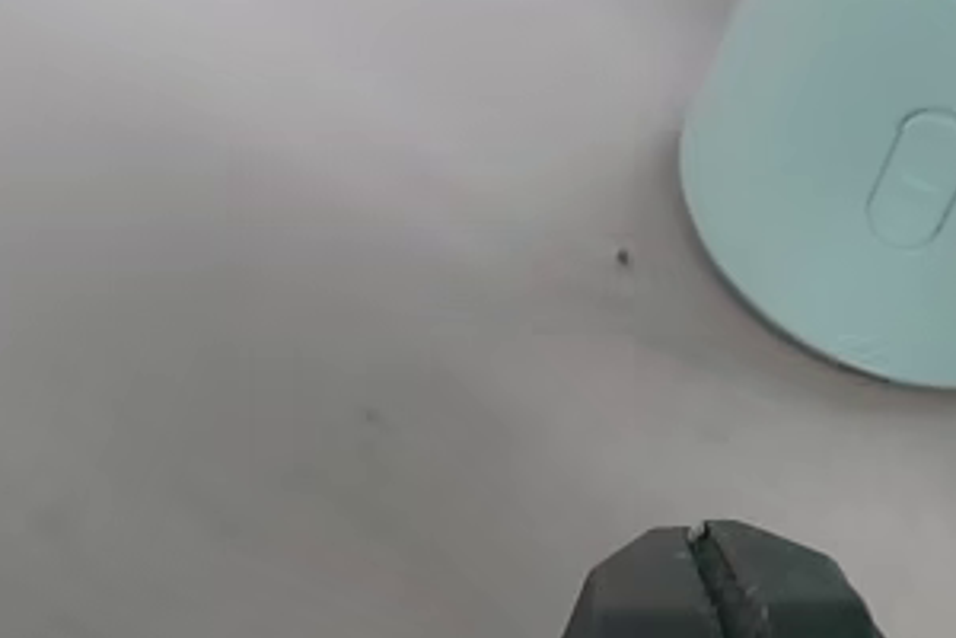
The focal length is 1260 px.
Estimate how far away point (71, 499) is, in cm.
16.0
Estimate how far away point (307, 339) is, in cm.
18.3
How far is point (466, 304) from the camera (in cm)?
19.4
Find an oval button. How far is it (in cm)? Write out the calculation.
Location: (922, 173)
Opposite edges: (895, 243), (948, 116)
Size in pixels = √((948 - 895)² + (243 - 116)²) = 138 px
Real size ≈ 1.9 cm
Depth = focal length · real size / size in pixels = 1260 · 1.9 / 138 = 17.3 cm
